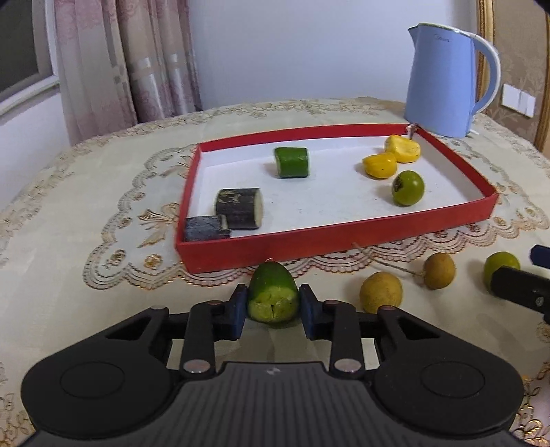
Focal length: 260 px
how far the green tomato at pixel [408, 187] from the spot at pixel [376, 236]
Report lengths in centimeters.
7.2 centimeters
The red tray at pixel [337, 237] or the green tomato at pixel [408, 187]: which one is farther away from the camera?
the green tomato
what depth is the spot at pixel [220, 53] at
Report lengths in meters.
1.027 meters
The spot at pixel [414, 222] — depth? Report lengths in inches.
7.3 inches
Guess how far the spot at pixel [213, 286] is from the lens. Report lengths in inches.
7.2 inches
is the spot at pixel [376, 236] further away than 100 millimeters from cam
yes
